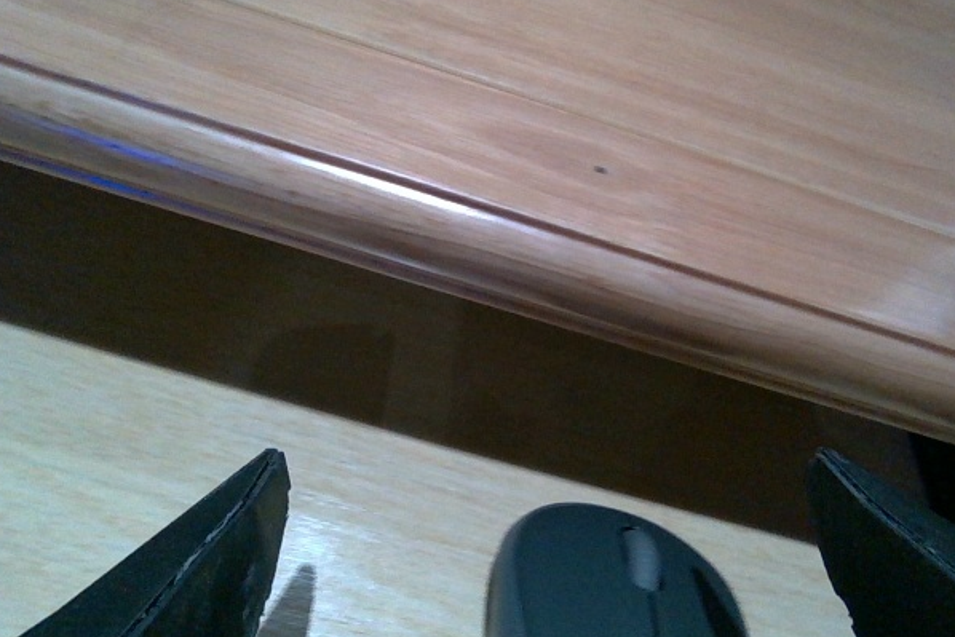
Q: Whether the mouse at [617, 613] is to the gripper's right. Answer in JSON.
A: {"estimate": true}
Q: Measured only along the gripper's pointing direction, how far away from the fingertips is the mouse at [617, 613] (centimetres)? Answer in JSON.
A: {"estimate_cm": 0.8}
